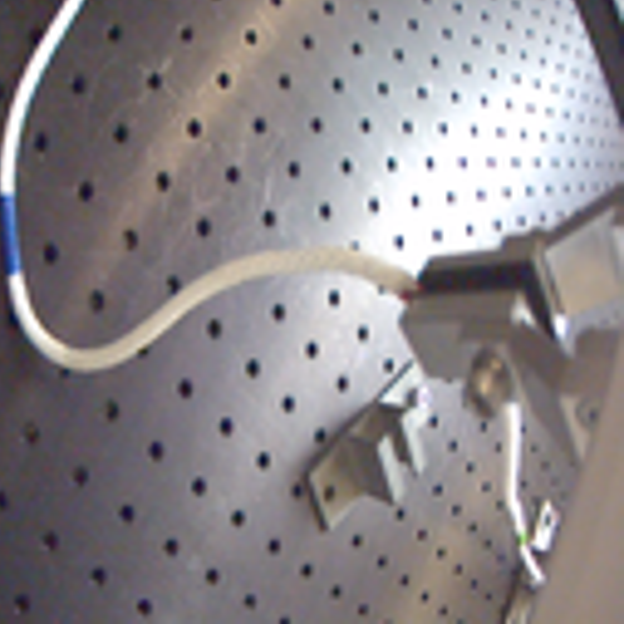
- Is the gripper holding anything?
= I can't tell, because no gripper fingers are clearly visible closing on anything.
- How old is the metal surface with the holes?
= The photo can't show how old it is.
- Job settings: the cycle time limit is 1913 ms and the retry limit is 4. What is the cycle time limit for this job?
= 1913 ms
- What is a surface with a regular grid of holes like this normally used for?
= Mounting parts in place
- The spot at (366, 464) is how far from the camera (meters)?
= 0.270
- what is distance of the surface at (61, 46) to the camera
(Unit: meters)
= 0.190
